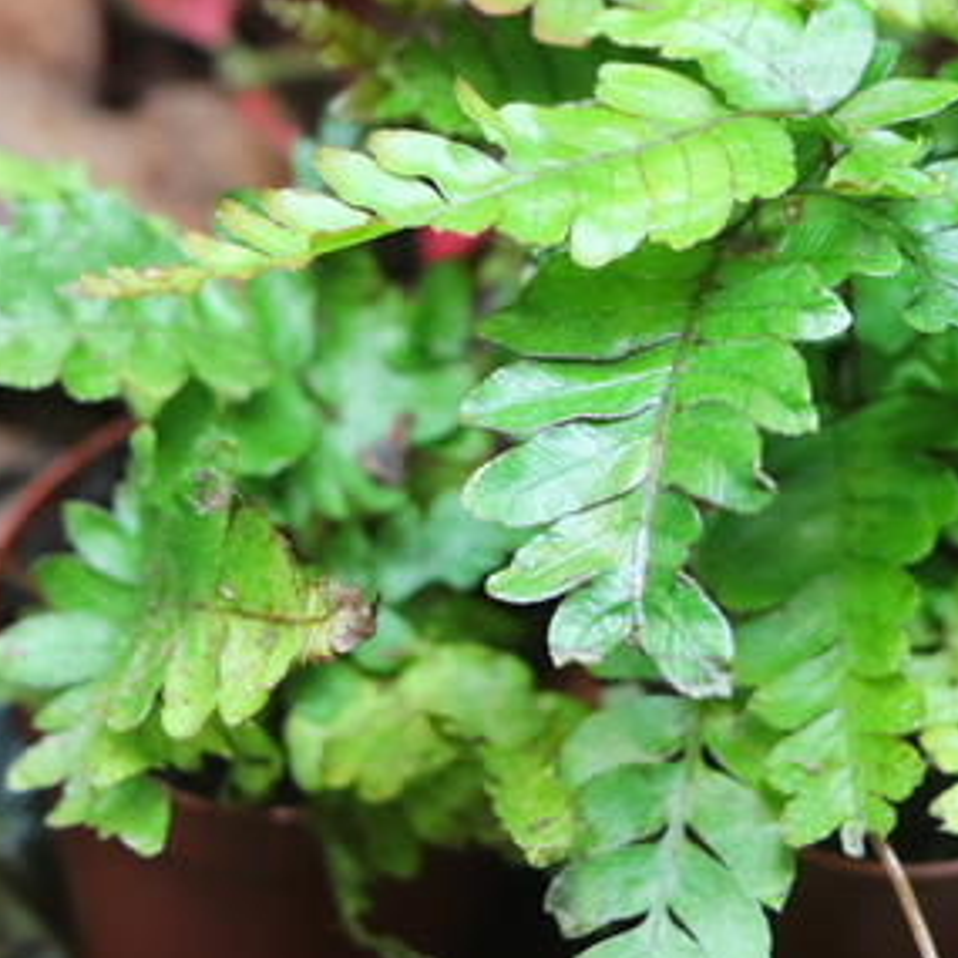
does the fern stem at (912, 912) exceed 69 centimeters in distance from the camera
Reply YES or NO. Answer: NO
How much more distant from the viewpoint is the plant pot at (223, 855) than the pinnate leaf at (643, 442)? Answer: 5.7 centimeters
What depth would a depth sensor at the camera report for point (606, 448)? Answer: 33.2 centimeters
Give me the range from the camera to point (277, 300). Answer: 40.6 centimeters
30 centimeters — is point (166, 169) closer than that to the camera? Reply YES or NO. Answer: NO
Depth to point (284, 636), please. Answer: 33.4 centimeters
Find the real distance, not the image one, between the plant pot at (223, 855) and point (606, 448). Answer: 10.5 centimeters
